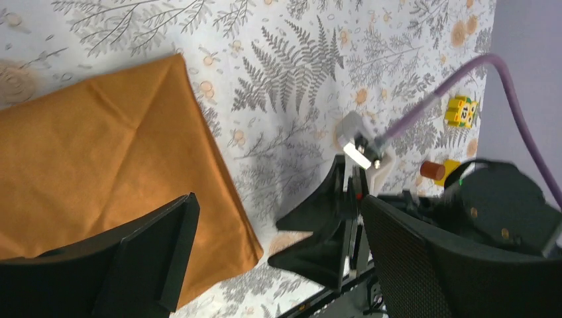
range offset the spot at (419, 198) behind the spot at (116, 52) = 5.1 centimetres
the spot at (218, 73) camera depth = 27.7 centimetres
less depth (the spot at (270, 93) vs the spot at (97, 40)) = the spot at (97, 40)
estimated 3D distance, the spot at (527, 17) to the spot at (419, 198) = 49.0 centimetres
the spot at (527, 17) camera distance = 51.4 centimetres
